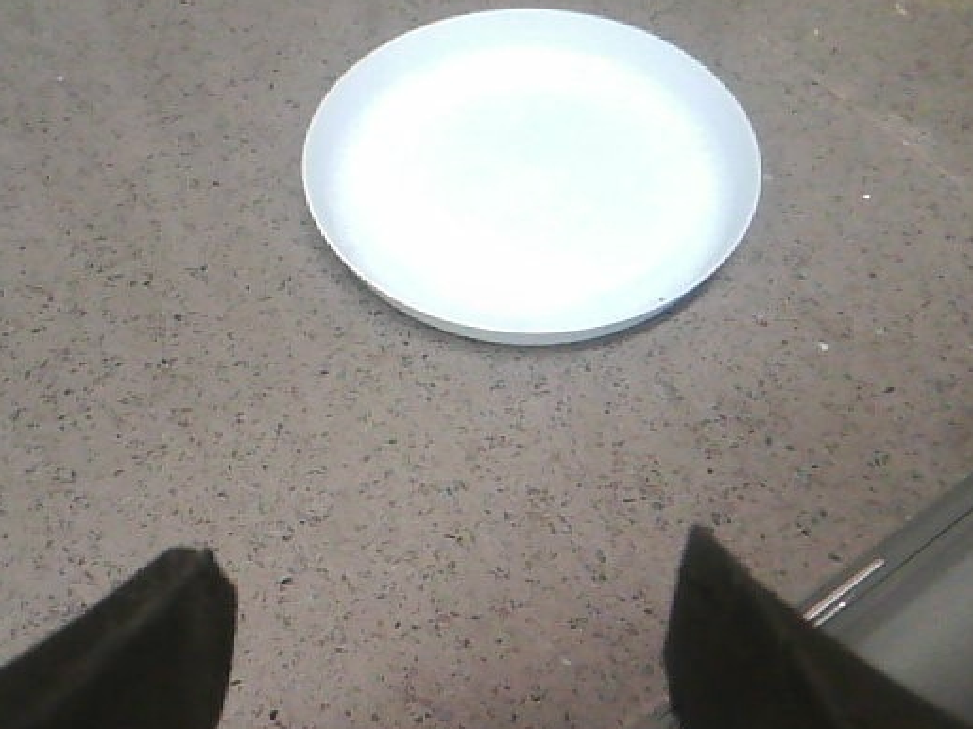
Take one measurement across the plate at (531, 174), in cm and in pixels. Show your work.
Physical span ≈ 18.2 cm
Edge pixels: (303, 176), (760, 176)
Span in pixels = 760 - 303 = 457 px
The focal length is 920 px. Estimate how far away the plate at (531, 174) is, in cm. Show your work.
Distance from the camera = focal length × physical span / span in pixels = 920 × 18.2 / 457 = 36.6 cm
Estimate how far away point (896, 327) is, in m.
0.34
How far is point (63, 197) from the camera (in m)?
0.39
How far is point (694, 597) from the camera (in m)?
0.11
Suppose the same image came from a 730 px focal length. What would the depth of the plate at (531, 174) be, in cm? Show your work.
Distance from the camera = focal length × physical span / span in pixels = 730 × 18.2 / 457 = 29.1 cm
